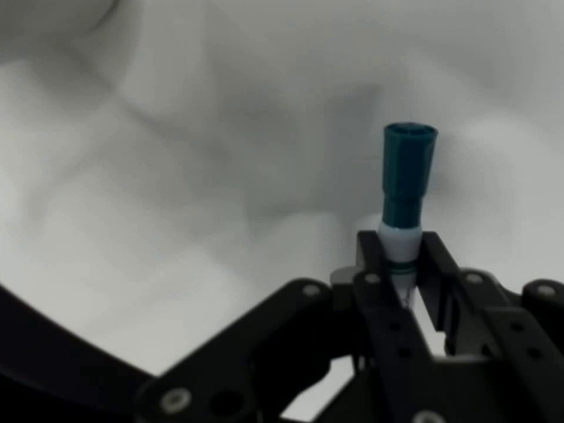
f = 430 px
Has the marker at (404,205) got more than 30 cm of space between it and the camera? no
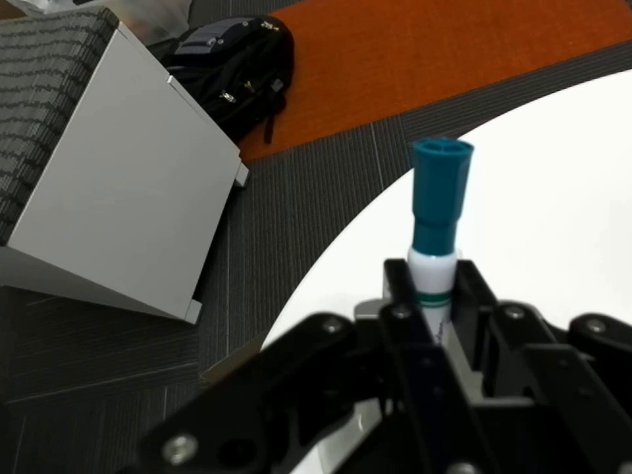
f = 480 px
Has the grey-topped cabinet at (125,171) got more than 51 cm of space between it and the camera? yes
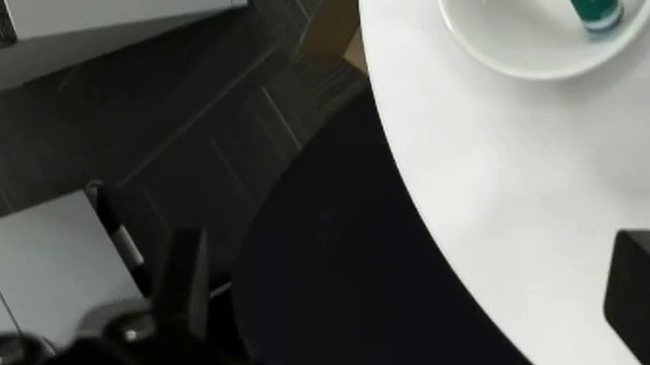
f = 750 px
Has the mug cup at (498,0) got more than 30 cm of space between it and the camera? yes
